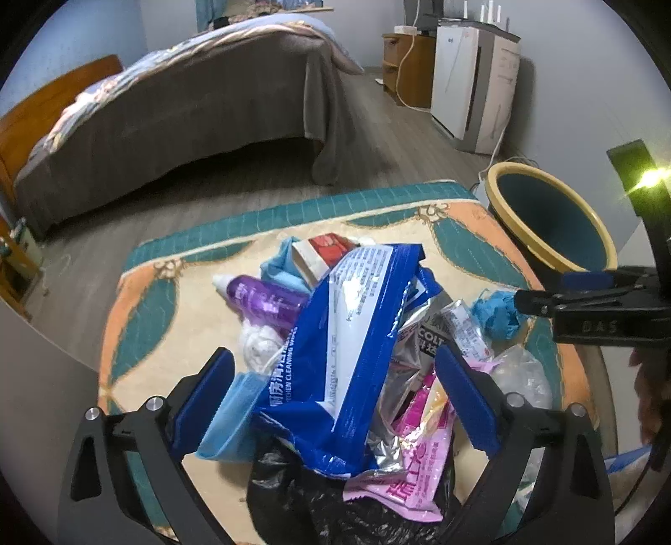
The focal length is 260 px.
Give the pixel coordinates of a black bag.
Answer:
[319, 503]

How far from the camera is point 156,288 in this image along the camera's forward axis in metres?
0.252

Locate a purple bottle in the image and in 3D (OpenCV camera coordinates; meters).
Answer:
[264, 300], at (-0.057, 0.019, 0.200)

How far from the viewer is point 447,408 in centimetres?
13.6

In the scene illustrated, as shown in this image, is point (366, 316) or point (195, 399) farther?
point (366, 316)

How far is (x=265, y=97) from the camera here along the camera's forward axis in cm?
56.9

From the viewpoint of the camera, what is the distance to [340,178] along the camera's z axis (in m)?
0.776

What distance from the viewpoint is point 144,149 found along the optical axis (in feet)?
2.063

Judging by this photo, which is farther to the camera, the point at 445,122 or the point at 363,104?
the point at 363,104

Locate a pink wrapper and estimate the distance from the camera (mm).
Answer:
(420, 474), 109 mm

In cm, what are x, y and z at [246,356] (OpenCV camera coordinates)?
(-6.8, 6.0, 18.1)

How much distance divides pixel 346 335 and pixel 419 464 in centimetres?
9.0

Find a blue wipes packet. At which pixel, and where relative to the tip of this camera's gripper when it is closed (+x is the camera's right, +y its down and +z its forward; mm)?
(357,327), offset (12, -7, 7)

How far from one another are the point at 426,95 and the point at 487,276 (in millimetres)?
1538

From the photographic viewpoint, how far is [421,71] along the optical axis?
1100 mm

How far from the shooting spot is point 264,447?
14.0cm

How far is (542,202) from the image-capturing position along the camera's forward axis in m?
0.364

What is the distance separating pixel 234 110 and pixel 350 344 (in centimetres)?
75.2

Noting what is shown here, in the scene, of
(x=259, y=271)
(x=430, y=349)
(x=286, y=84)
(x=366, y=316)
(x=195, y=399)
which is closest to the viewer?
(x=195, y=399)

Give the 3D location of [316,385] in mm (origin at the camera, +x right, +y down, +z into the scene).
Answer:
(-11, 60, 134)

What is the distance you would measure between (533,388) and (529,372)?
1.3 centimetres

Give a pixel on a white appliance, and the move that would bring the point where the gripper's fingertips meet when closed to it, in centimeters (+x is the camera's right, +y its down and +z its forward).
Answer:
[470, 84], offset (51.6, -77.4, 55.5)

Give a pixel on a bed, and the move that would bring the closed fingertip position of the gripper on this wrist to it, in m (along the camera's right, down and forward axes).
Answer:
(189, 105), offset (-0.442, -0.552, 0.427)
